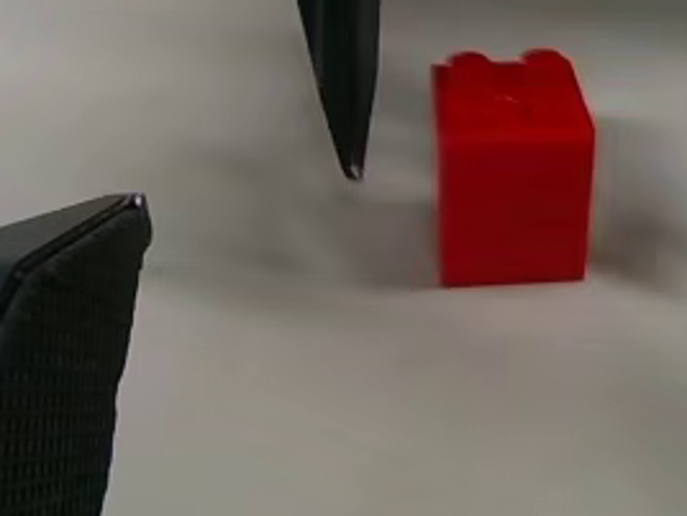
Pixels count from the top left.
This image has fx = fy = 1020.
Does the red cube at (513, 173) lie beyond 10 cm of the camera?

Yes.

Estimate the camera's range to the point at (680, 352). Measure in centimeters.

19.3 cm.

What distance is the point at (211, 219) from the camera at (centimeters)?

23.6 cm.

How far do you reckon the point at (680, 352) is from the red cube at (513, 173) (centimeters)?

4.7 cm.

